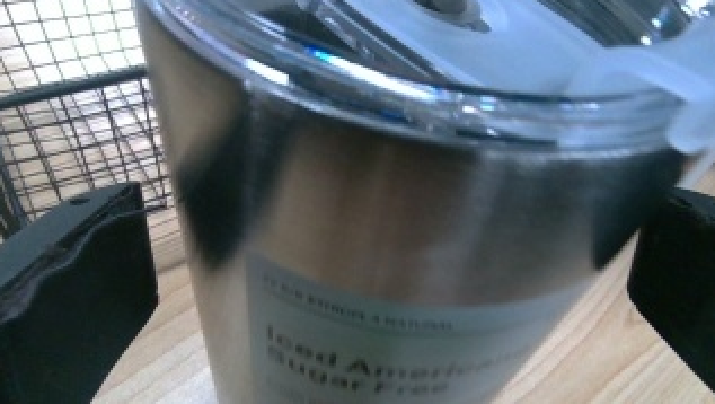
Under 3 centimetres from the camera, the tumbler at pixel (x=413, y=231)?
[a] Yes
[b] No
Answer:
b
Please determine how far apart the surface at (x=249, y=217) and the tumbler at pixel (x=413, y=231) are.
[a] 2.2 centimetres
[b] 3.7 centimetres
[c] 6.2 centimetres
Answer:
a
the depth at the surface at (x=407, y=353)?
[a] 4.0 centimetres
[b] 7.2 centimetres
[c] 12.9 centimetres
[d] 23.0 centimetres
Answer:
b
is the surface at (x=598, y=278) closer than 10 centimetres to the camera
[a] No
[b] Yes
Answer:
a
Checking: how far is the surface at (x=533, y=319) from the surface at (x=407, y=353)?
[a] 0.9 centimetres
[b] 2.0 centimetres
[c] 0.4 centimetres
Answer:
b
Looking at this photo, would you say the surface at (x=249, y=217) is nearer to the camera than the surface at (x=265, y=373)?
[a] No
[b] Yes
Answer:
b
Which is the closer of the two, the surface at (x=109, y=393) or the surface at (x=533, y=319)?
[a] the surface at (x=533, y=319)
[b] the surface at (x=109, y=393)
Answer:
a
